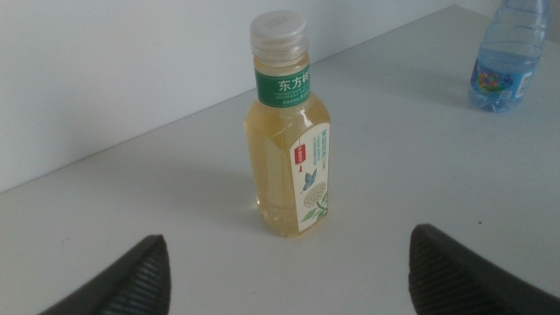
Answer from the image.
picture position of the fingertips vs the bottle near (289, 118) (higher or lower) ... lower
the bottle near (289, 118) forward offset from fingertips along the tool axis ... 18 cm
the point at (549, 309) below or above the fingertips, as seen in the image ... below
